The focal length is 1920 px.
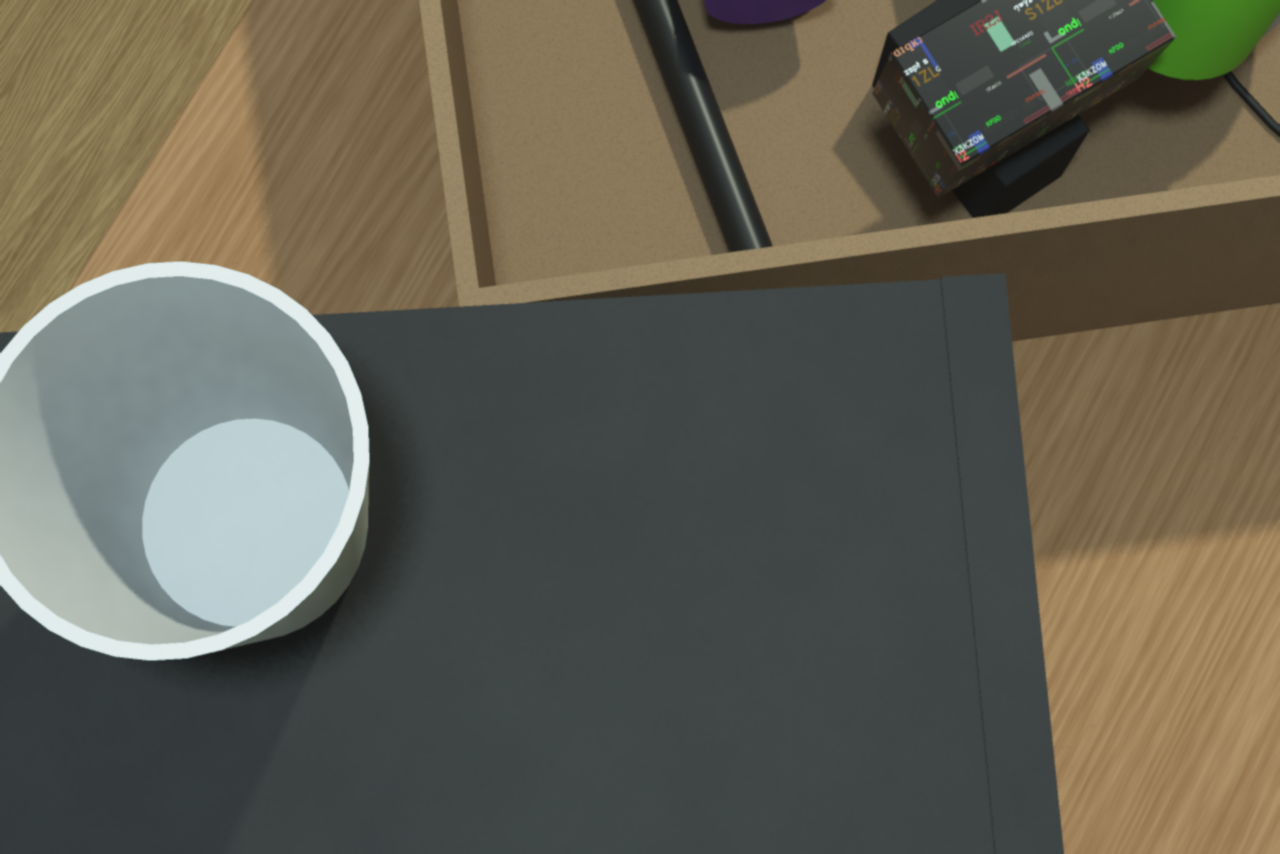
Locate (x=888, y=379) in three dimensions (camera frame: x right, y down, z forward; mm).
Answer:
(61, -12, 474)

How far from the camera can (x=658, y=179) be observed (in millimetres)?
1123

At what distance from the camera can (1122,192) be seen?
44.10 inches

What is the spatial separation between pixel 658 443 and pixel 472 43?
717 mm

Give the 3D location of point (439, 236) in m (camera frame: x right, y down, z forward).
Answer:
(-0.117, -0.111, 1.119)

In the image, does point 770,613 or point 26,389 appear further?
point 770,613

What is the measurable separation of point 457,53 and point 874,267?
0.890ft

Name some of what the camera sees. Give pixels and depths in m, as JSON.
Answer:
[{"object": "cup", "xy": [178, 464], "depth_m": 0.466}]

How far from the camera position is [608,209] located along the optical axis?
3.671ft

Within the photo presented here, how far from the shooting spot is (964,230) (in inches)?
34.99

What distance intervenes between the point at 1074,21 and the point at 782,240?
23.3 centimetres

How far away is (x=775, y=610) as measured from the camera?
46.2 cm

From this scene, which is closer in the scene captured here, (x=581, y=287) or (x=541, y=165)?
(x=581, y=287)

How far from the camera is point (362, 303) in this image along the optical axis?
1.111 metres

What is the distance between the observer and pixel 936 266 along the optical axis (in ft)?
3.034

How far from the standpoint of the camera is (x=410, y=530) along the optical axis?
466 mm

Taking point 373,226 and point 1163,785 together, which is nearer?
point 1163,785

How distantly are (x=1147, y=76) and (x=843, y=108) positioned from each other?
0.594 feet
